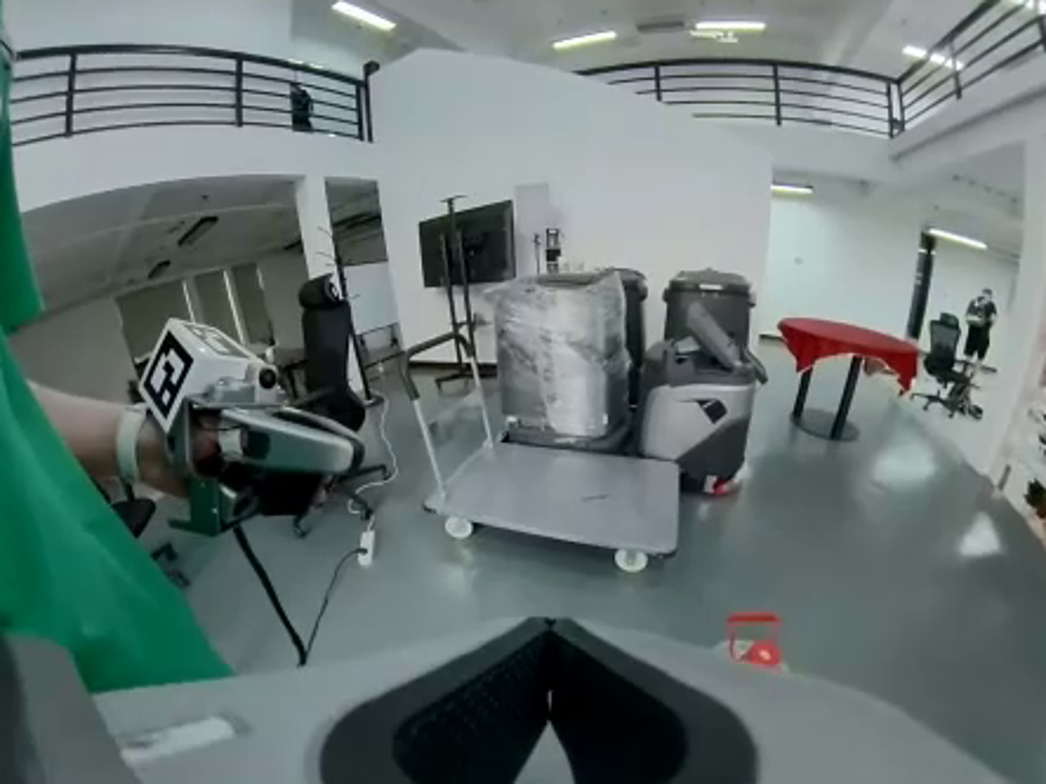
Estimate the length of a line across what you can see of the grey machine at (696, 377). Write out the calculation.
True size ≈ 51.1 cm
Endpoints: (647, 364), (754, 392)
Size in the image = √((754 - 647)² + (392 - 364)²) = 111 px
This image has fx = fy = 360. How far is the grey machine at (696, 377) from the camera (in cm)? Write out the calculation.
Depth = focal length · true size / size in the image = 360 · 51.1 / 111 = 165.7 cm
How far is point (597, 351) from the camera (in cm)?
175.6
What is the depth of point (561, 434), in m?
1.959
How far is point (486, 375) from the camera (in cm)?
370.1
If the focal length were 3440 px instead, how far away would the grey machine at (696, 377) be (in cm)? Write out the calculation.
Depth = focal length · true size / size in the image = 3440 · 51.1 / 111 = 1583.6 cm
